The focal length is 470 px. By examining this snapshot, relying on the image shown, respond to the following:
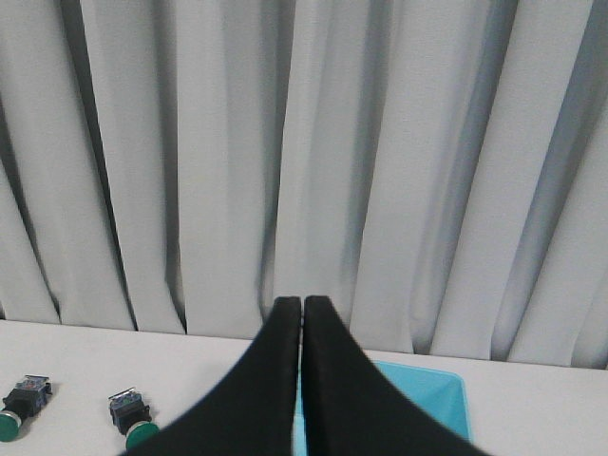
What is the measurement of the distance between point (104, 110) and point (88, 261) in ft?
0.763

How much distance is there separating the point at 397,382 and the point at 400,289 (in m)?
0.132

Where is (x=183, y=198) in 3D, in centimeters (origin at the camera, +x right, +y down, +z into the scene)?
(-14.7, -2.4, 58.8)

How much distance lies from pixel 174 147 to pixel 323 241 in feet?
0.739

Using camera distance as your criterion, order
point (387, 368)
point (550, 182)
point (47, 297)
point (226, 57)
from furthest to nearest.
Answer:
1. point (47, 297)
2. point (550, 182)
3. point (387, 368)
4. point (226, 57)

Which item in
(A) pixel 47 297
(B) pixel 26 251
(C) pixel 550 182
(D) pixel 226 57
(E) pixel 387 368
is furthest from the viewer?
(A) pixel 47 297

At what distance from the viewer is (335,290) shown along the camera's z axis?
668 mm

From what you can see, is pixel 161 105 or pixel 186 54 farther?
pixel 161 105

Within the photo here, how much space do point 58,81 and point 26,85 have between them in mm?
36

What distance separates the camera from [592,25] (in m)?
0.484

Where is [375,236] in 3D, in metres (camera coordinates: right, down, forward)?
(0.095, 0.024, 0.594)

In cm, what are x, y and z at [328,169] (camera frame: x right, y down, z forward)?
(3.3, -5.7, 56.6)

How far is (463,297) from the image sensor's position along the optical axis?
0.635 meters

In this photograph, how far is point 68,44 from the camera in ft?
1.767

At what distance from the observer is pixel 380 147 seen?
1.775 feet

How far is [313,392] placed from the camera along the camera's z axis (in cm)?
8.4

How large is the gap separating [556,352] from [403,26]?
507mm

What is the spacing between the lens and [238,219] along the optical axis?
0.599 m

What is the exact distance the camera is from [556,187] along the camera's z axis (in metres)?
0.577

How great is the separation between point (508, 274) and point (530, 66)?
0.262m

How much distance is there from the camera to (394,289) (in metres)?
0.633

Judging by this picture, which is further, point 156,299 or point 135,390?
point 156,299
